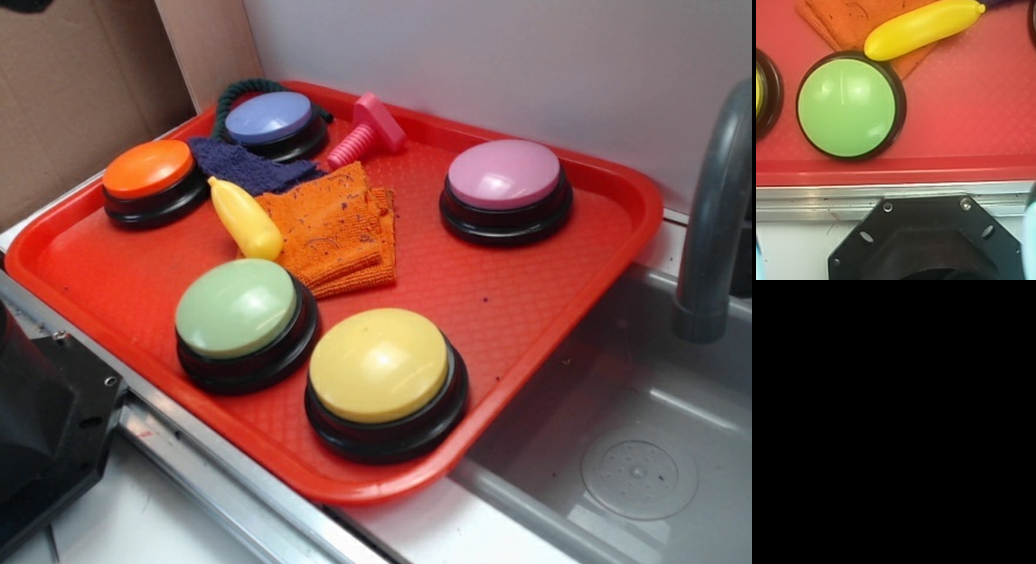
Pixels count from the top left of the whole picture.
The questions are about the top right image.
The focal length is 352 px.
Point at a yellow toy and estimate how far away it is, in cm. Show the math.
Pixel: (923, 29)
Edge pixels: (863, 51), (980, 3)
Size in the image = sqrt((980 - 863)^2 + (51 - 3)^2) = 126 px
True size ≈ 8.9 cm
Distance from the camera = focal length * true size / size in the image = 352 * 8.9 / 126 = 24.9 cm
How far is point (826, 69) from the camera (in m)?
0.245
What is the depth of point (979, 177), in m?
0.266
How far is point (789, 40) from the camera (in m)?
0.282
